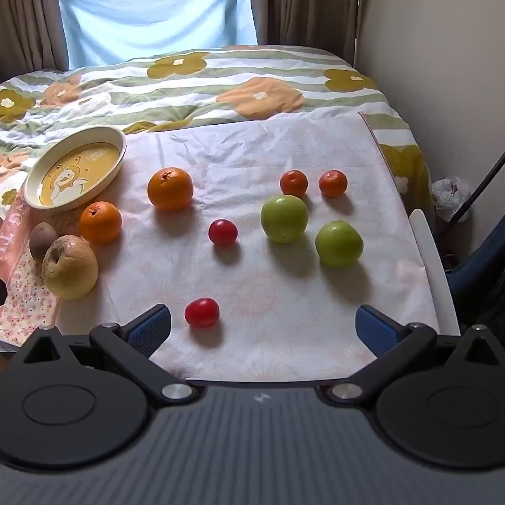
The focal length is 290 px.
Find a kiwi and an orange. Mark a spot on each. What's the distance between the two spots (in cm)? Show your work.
Kiwi: pixel (42, 235), depth ≈ 30.3 cm
Orange: pixel (169, 188), depth ≈ 33.8 cm
Offset across the image ≈ 18.6 cm
Depth offset = 33.8 - 30.3 = 3.5 cm
Total distance = √(offset across the image² + depth offset²) = √(18.6² + 3.5²) = 18.9 cm
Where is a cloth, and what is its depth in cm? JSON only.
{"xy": [286, 325], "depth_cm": 28.5}
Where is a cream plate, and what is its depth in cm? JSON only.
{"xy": [77, 169], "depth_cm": 41.5}
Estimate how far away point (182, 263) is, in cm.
32.5
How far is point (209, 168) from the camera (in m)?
0.414
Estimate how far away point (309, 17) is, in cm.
117.0
